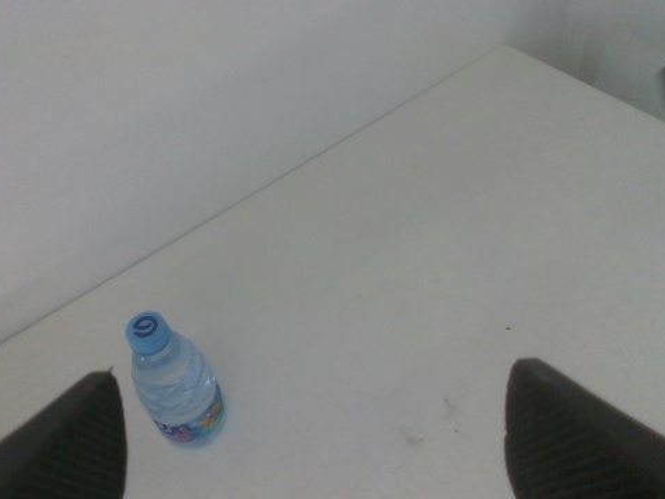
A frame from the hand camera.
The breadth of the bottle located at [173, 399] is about 6.2 centimetres.
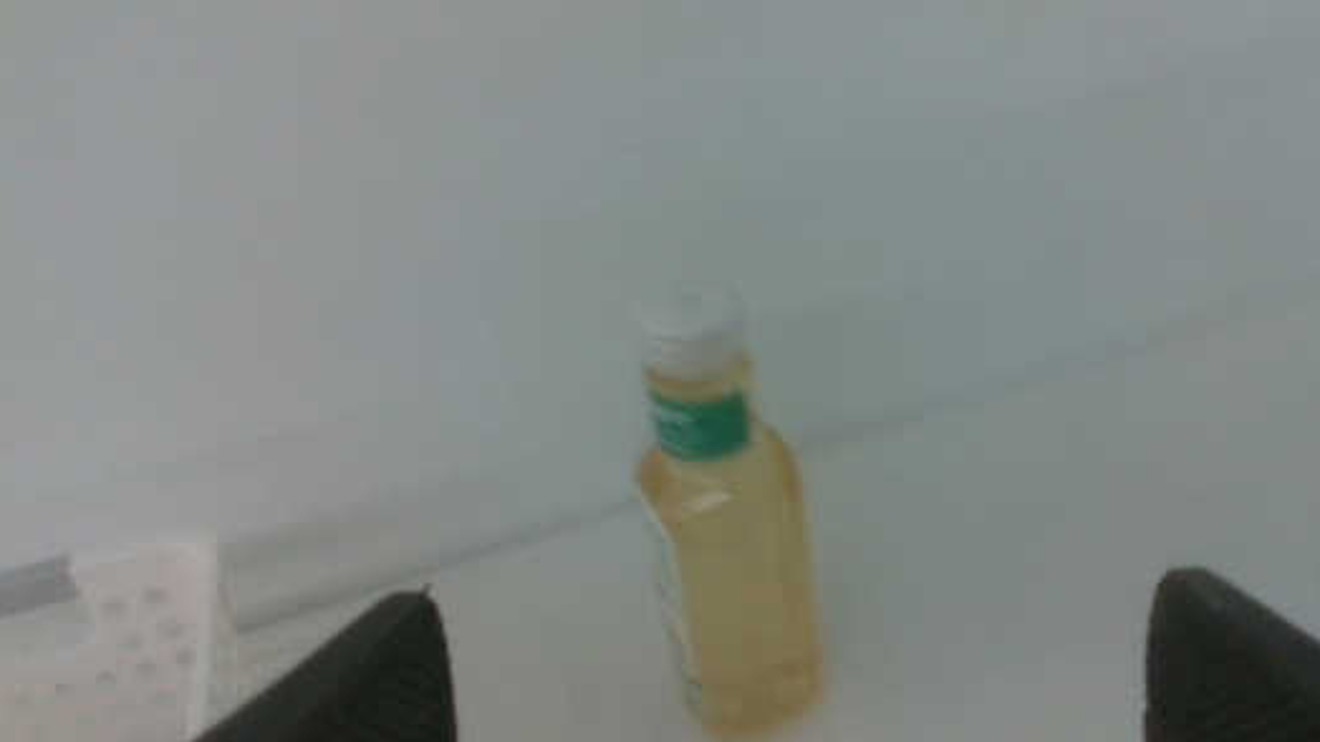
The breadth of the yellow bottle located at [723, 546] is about 6.1 centimetres.
